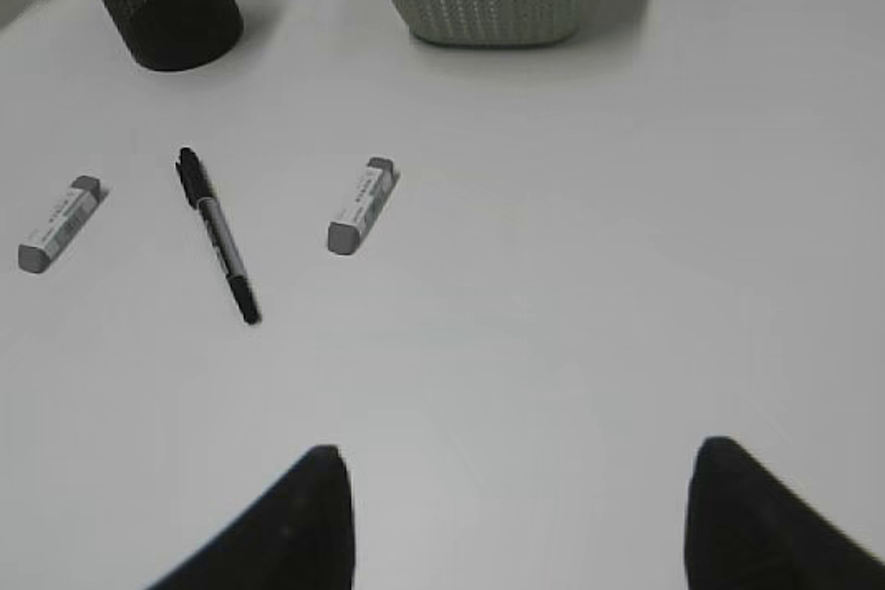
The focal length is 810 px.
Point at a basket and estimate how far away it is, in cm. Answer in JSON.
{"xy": [486, 2], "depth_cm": 48.9}
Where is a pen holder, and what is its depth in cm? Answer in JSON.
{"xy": [164, 9], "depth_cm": 51.0}
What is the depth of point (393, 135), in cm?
48.8
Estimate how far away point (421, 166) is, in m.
0.471
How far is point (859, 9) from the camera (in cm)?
52.4
